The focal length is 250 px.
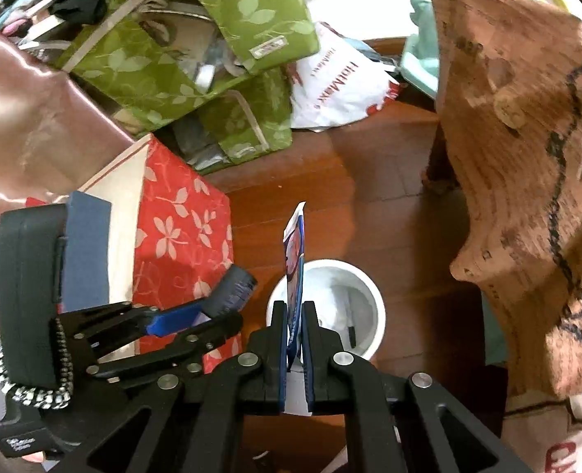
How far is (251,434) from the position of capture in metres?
0.495

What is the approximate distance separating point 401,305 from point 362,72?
0.578 meters

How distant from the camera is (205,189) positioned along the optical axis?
1.919ft

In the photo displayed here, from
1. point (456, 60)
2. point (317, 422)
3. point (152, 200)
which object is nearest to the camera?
point (456, 60)

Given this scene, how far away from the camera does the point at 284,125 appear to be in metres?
0.661

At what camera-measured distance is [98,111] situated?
1.156ft

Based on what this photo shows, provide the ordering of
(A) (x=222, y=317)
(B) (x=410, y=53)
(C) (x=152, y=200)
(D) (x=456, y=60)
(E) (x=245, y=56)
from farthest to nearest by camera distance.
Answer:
(B) (x=410, y=53)
(C) (x=152, y=200)
(E) (x=245, y=56)
(D) (x=456, y=60)
(A) (x=222, y=317)

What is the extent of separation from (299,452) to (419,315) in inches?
17.16

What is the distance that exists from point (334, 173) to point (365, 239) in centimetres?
19.7

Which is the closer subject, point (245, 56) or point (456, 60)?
point (456, 60)

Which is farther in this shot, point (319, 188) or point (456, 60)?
point (319, 188)

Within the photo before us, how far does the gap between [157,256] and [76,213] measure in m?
0.172

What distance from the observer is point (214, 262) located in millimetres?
554

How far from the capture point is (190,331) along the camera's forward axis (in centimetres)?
13.6

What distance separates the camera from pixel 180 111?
43.4 centimetres

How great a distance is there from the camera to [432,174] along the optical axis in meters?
0.516

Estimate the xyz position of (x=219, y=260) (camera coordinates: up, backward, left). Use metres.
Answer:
(-0.056, -0.583, 0.168)

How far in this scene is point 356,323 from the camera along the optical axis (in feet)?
1.635

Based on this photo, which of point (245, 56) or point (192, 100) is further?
point (192, 100)

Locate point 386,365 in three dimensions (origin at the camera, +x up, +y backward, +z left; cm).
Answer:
(-27.7, -46.7, -20.7)

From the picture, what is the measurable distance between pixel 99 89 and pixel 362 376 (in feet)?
1.847

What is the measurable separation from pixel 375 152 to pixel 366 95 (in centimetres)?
16.8

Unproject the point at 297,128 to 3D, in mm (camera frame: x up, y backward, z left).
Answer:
(322, -704, -20)
